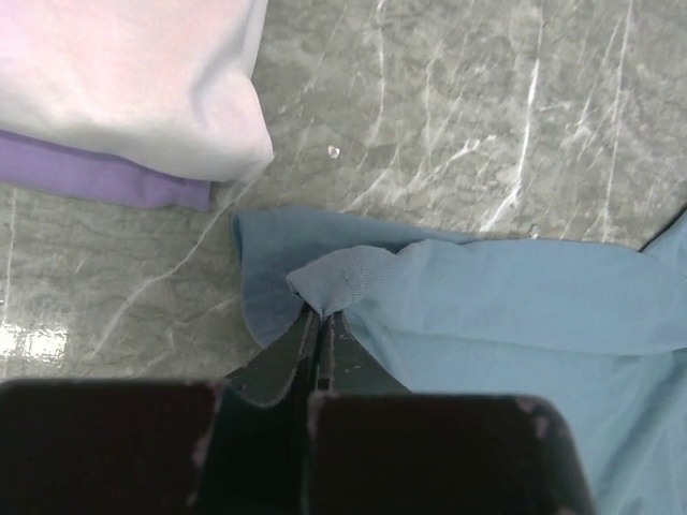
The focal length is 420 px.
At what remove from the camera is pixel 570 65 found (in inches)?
12.10

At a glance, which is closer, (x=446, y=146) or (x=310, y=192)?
(x=310, y=192)

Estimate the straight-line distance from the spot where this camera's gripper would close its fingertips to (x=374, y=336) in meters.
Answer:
0.115

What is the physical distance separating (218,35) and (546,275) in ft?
0.932

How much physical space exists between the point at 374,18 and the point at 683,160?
1.147 ft

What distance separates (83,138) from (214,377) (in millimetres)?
137

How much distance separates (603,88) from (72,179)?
1.207 ft

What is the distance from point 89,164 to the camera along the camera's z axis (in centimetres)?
15.9

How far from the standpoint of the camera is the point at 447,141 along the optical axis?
0.267 meters

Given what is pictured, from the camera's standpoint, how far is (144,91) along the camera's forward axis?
12.4 cm

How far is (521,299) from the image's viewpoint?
12.19 inches

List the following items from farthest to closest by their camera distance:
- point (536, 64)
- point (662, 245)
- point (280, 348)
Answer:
1. point (662, 245)
2. point (536, 64)
3. point (280, 348)

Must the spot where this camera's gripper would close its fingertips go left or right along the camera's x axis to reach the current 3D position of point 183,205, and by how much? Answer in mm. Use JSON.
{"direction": "left", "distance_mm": 65}

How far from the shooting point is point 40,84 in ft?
0.371

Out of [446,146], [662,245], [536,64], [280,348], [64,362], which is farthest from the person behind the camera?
[662,245]

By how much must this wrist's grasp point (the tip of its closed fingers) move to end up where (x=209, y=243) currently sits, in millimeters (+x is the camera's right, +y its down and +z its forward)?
(-60, -26, 61)

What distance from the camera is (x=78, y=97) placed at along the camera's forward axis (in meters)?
0.118

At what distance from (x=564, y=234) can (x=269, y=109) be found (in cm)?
25.1

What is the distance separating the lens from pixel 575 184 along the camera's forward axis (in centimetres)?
33.0

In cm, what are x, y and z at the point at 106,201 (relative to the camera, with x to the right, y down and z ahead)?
(-9.7, -2.4, 17.2)

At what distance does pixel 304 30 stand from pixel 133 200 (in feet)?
0.401

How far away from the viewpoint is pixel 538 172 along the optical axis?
0.308 meters

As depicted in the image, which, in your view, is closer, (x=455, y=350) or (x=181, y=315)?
(x=181, y=315)

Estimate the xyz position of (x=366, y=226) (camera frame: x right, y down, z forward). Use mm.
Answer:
(14, -19, 246)

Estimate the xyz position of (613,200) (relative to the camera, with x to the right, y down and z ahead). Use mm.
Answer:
(232, -51, 355)

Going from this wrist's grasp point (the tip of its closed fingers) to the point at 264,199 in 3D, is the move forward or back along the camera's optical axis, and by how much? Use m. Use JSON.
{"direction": "forward", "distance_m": 0.070}

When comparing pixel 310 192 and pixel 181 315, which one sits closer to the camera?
pixel 181 315
